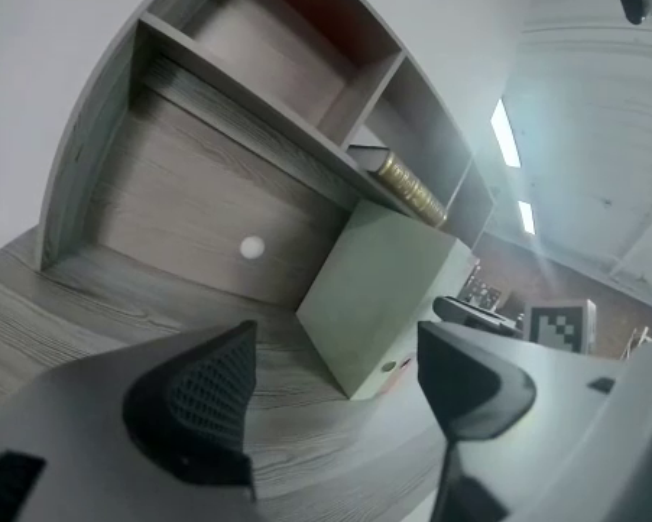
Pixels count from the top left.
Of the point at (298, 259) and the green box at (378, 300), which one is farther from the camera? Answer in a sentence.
Between the point at (298, 259) and the green box at (378, 300), the one that lies farther from the camera is the point at (298, 259).
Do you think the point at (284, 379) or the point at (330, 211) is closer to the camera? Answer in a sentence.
Comparing how far the point at (284, 379) and the point at (330, 211) are from the camera, the nearer is the point at (284, 379).
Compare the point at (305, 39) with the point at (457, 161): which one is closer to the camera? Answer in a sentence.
Comparing the point at (305, 39) with the point at (457, 161), the nearer to the camera is the point at (305, 39).
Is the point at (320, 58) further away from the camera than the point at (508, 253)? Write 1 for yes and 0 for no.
0
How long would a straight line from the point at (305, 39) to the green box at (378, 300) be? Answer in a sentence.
In the real scene, the point at (305, 39) and the green box at (378, 300) are separated by 488 mm, point to point.
